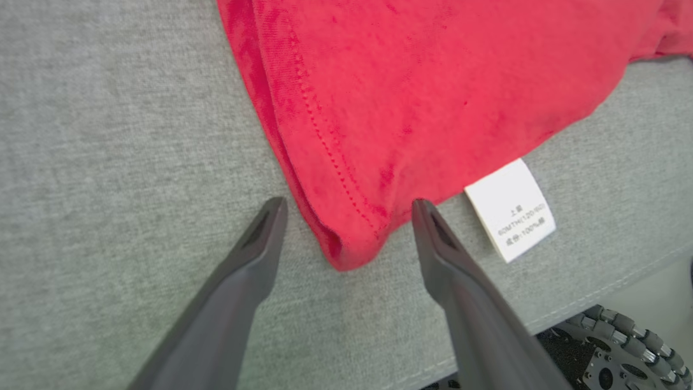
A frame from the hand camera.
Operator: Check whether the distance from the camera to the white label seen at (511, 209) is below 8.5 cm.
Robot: No
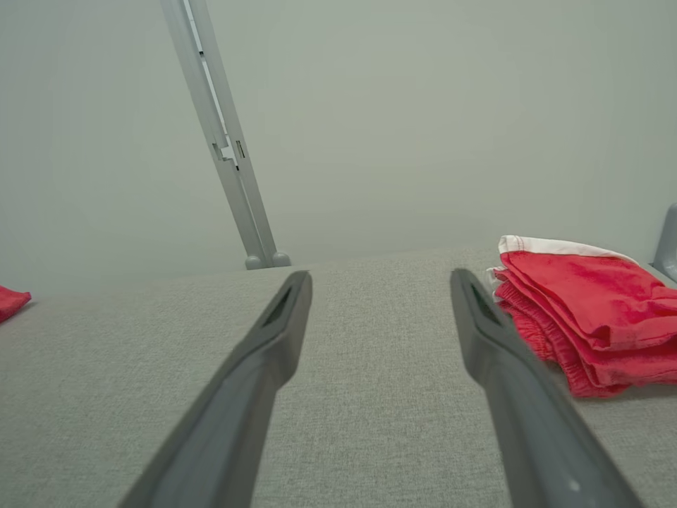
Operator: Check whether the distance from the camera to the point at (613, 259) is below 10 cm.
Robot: No
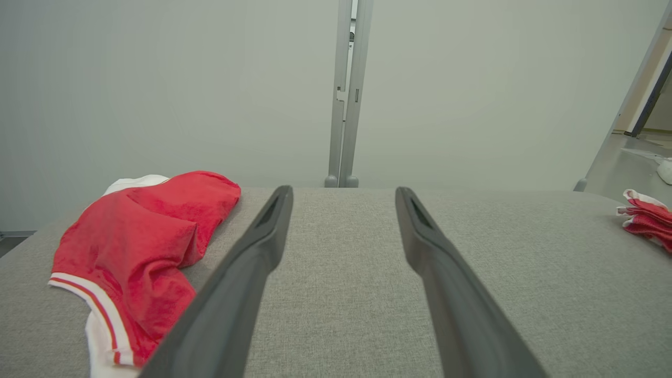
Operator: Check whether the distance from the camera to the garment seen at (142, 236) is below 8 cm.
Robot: No
